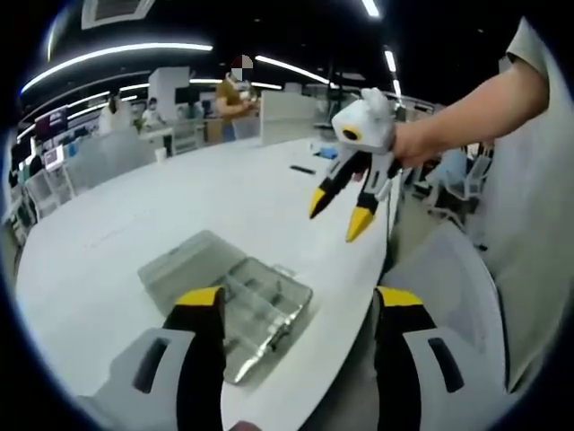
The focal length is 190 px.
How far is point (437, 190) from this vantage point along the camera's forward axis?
212.2 centimetres

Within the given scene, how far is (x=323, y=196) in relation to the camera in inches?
11.14

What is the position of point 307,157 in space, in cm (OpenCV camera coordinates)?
(6.5, -27.8, 100.7)

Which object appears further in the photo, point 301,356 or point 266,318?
point 266,318

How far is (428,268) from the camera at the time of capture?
21.1 cm

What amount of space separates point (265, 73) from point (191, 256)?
195.07 inches

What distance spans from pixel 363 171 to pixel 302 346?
27.5cm

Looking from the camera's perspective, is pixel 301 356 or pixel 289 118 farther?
pixel 289 118

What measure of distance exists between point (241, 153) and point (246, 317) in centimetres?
94.1

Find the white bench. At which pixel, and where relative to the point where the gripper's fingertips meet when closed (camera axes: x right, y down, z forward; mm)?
(134, 224), offset (-434, -7, 257)

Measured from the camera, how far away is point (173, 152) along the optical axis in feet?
7.622

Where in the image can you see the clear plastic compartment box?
(231, 294)

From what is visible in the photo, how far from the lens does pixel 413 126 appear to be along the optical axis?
0.230 metres

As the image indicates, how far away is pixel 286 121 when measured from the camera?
1.327 meters

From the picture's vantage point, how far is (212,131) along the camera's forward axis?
3.318 metres

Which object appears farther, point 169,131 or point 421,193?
point 421,193

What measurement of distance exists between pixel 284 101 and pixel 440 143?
124.4 cm

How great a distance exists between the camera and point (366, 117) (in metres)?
0.203

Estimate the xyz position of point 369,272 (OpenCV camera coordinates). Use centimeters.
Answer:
(14.2, 12.0, 32.8)
